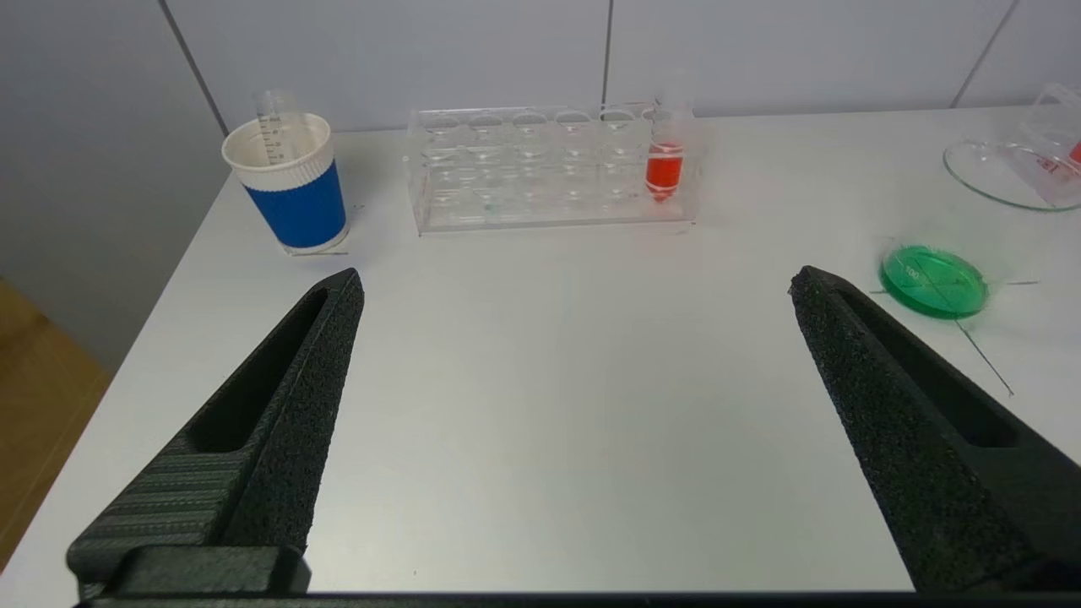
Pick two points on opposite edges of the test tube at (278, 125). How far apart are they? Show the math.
Real size ≈ 3.6 cm
Opposite edges: (260, 130), (303, 120)
Apparent size = √((303 - 260)² + (130 - 120)²) = 44 px
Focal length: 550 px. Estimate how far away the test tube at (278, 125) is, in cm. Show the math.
Depth = focal length × real size / apparent size = 550 × 3.6 / 44 = 45.0 cm
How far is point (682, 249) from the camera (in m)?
0.465
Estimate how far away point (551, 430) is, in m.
0.349
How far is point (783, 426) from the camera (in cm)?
34.8
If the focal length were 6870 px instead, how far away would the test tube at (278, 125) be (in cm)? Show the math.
Depth = focal length × real size / apparent size = 6870 × 3.6 / 44 = 562.1 cm
